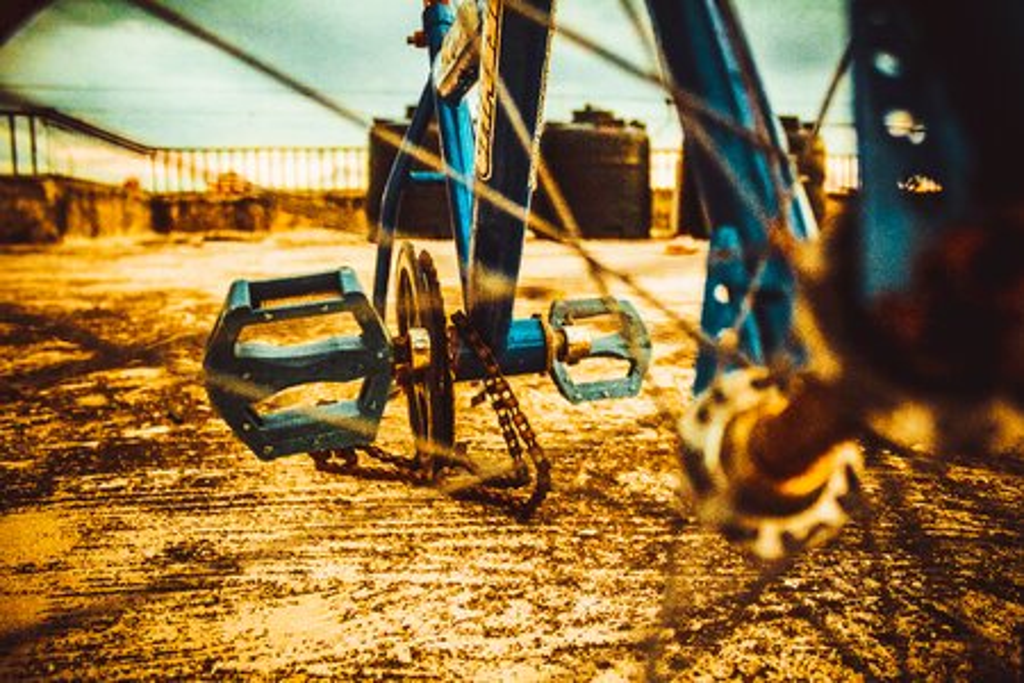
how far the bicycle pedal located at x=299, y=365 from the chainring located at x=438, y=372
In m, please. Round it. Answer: 0.11
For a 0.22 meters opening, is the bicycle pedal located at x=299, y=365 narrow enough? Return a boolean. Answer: True
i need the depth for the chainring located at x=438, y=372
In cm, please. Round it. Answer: 57
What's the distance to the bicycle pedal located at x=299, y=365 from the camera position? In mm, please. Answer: 491
